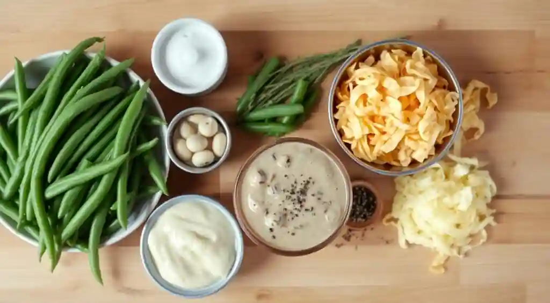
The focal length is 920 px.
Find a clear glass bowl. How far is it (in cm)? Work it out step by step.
Position in the image: (255, 234)
Edge pixels: (235, 211), (351, 184)
Span in the image = sqrt((351 - 235)^2 + (211 - 184)^2) = 119 px
Physical span ≈ 9.0 cm
Distance = focal length * physical span / span in the image = 920 * 9.0 / 119 = 69.6 cm
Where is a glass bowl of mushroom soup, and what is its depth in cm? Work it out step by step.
Position in the image: (292, 196)
Edge pixels: (235, 209), (351, 183)
Span in the image = sqrt((351 - 235)^2 + (209 - 183)^2) = 119 px
Physical span ≈ 8.9 cm
Distance = focal length * physical span / span in the image = 920 * 8.9 / 119 = 68.8 cm
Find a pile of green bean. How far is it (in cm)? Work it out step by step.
Position in the image: (285, 92)
Edge pixels: (241, 125), (358, 40)
Span in the image = sqrt((358 - 241)^2 + (125 - 40)^2) = 145 px
Physical span ≈ 11.4 cm
Distance = focal length * physical span / span in the image = 920 * 11.4 / 145 = 72.3 cm
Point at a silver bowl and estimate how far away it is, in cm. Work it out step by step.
Position in the image: (441, 71)
Edge pixels: (377, 42), (420, 170)
Span in the image = sqrt((420 - 377)^2 + (170 - 42)^2) = 135 px
Physical span ≈ 10.3 cm
Distance = focal length * physical span / span in the image = 920 * 10.3 / 135 = 70.2 cm
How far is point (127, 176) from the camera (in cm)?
68.9
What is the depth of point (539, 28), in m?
0.74
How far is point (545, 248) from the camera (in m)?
0.74
